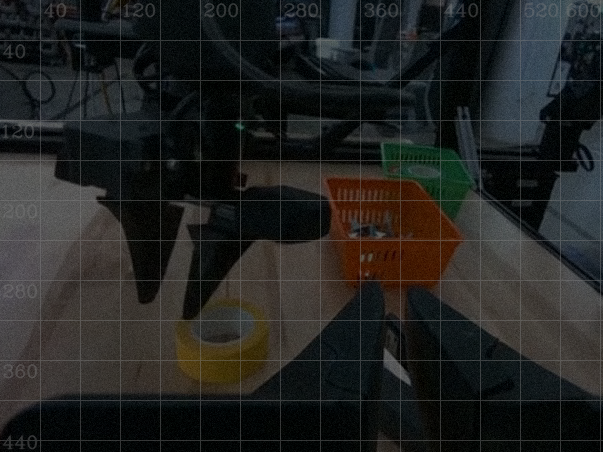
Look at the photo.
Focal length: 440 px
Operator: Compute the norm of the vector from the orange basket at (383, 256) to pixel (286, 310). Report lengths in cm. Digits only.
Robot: 9.6
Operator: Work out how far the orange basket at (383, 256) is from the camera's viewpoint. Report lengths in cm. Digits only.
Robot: 38.0
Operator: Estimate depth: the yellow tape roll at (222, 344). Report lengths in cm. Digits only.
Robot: 29.8
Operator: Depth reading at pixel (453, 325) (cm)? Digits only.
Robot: 7.9
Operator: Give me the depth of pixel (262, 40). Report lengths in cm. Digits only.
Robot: 21.8
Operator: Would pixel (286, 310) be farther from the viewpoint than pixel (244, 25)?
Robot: yes
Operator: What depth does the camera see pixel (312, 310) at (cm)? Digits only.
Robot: 37.0
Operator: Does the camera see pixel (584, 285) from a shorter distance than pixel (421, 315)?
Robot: no
